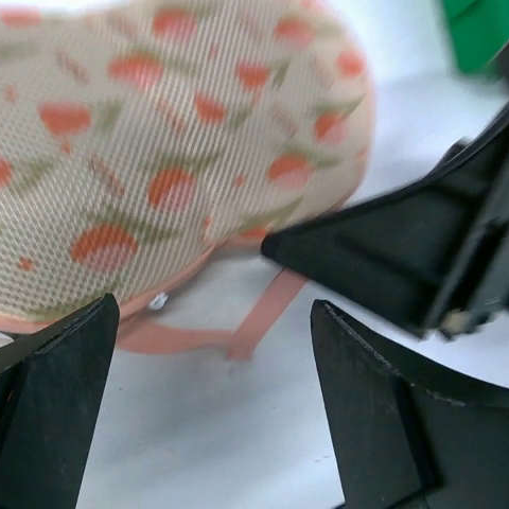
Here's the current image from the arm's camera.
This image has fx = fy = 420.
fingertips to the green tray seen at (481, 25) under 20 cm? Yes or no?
no
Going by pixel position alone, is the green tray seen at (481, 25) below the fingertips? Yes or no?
no
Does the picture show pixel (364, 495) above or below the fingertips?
below
